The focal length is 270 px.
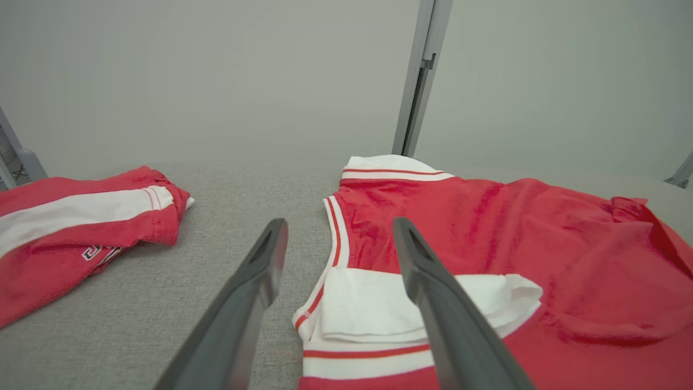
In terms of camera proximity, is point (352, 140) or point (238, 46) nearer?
point (238, 46)

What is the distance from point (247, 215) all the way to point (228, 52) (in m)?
0.49

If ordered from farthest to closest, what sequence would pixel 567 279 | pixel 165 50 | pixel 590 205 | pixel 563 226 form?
pixel 165 50 > pixel 590 205 > pixel 563 226 > pixel 567 279

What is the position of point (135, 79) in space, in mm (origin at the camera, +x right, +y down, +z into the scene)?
(-486, -293, 584)

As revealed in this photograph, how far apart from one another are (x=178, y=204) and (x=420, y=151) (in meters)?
0.66

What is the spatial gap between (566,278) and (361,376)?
190 millimetres

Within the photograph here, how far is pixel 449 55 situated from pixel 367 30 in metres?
0.21

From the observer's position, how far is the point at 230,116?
0.66m

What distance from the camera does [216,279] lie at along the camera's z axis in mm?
203

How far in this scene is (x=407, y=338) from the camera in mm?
162

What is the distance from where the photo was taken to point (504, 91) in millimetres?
687

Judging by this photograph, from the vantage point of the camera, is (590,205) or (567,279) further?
(590,205)

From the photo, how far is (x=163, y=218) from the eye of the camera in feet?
0.72

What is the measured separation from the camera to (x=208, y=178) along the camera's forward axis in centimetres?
34.4

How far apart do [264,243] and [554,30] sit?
33.95 inches

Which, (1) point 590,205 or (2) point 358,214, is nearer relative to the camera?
(2) point 358,214

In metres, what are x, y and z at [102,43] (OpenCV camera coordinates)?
(-0.526, -0.354, 0.534)

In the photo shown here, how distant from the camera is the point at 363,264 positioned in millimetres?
220

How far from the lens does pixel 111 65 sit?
0.56 meters

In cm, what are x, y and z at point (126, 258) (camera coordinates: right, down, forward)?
(-18.5, 4.2, 21.6)

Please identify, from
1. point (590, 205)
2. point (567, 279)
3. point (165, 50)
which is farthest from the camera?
point (165, 50)

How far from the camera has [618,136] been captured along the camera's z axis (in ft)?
2.61

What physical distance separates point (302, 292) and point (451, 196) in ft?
0.67
